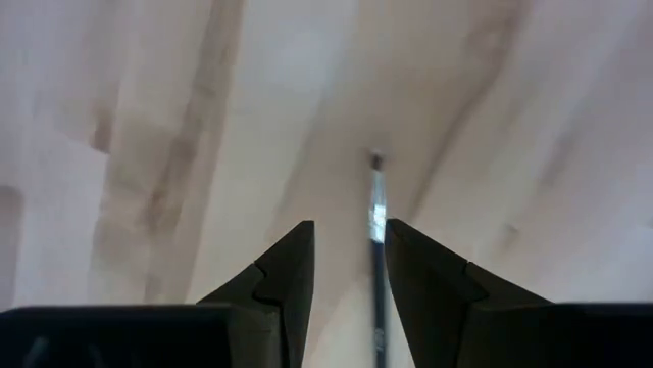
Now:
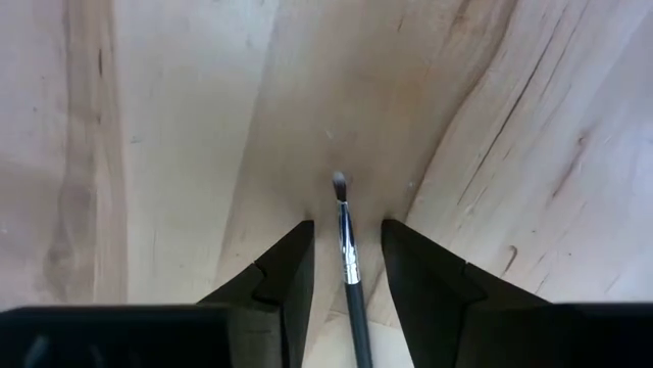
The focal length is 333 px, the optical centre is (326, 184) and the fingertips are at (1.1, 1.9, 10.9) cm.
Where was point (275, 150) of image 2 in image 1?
[331, 128]
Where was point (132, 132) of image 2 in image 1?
[233, 106]
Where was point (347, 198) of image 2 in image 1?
[380, 168]
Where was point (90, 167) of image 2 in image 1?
[197, 128]
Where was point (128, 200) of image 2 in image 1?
[217, 155]
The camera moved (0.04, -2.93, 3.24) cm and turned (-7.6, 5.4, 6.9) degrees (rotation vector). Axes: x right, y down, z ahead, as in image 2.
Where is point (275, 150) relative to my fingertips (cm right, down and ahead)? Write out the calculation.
Same point in image 1: (331, 128)
Lens distortion: small
Corrected for the turn = (331, 128) rotated by (7.6, -5.4, -6.9) degrees = (289, 83)
Shift in y = 83 - 150 = -67 px
Pixels from centre = 83 - 184 = -101 px
Depth = (focal length · move down - pixels from centre · move ahead) / shift = (333 · (-2.93) - (-101) · 3.24) / (-67) = (-975.69 - (-327.24)) / (-67) = -648.45 / (-67) = 9.7 cm
Right of the camera = (x - centre x) · depth / focal length = (275 - 326) · 9.7 / 333 = -1.5 cm
Down from the camera = (y - centre y) · depth / focal length = (150 - 184) · 9.7 / 333 = -1.0 cm
Offset = (right, down, depth) - fingertips = (-1.5, -1.0, 9.7) - (1.1, 1.9, 10.9) = (-2.6, -2.9, -1.2) cm
Between the fingers? no
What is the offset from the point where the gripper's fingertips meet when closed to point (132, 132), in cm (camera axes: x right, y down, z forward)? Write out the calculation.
Same point in image 1: (233, 106)
Lens distortion: small
Corrected for the turn = (233, 106) rotated by (7.6, -5.4, -6.9) degrees = (181, 69)
Shift in y = 69 - 132 = -63 px
Pixels from centre = 69 - 184 = -115 px
Depth = (focal length · move down - pixels from centre · move ahead) / shift = (333 · (-2.93) - (-115) · 3.24) / (-63) = (-975.69 - (-372.6)) / (-63) = -603.09 / (-63) = 9.6 cm
Right of the camera = (x - centre x) · depth / focal length = (132 - 326) · 9.6 / 333 = -5.6 cm
Down from the camera = (y - centre y) · depth / focal length = (132 - 184) · 9.6 / 333 = -1.5 cm
Offset = (right, down, depth) - fingertips = (-5.6, -1.5, 9.6) - (1.1, 1.9, 10.9) = (-6.7, -3.4, -1.3) cm
Between the fingers? no
